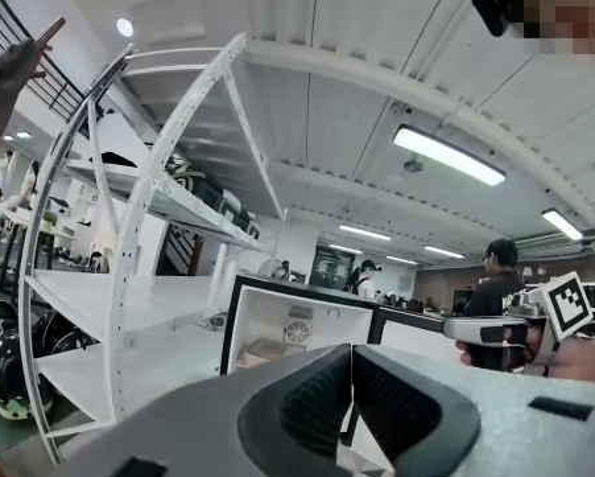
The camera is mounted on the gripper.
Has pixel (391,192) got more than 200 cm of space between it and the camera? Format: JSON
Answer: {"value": true}
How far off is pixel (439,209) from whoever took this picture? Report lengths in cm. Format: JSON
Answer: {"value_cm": 294.2}
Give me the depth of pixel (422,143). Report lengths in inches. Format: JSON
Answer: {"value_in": 53.1}
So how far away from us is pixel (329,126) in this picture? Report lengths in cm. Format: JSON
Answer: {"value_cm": 209.0}
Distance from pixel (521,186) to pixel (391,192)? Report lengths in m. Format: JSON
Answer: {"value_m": 1.965}
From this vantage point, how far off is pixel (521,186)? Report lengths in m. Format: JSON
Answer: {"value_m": 1.486}
